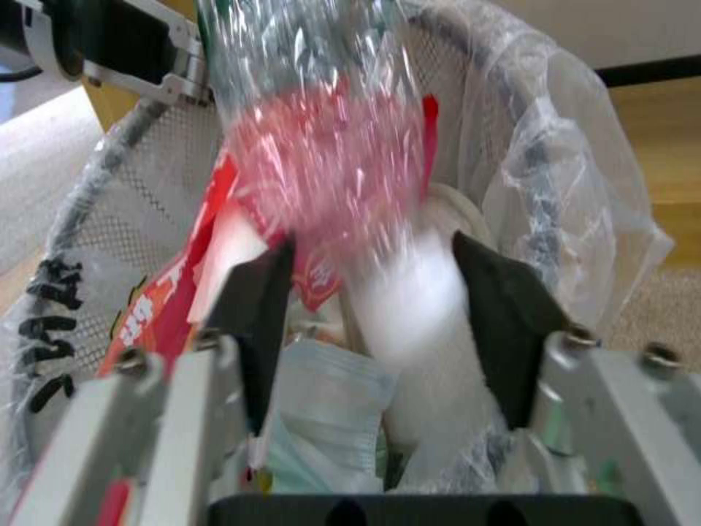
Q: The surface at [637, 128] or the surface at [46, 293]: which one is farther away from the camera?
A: surface at [637, 128]
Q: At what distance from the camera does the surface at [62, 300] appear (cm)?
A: 18.1
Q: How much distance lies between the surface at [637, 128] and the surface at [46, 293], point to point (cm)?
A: 82.4
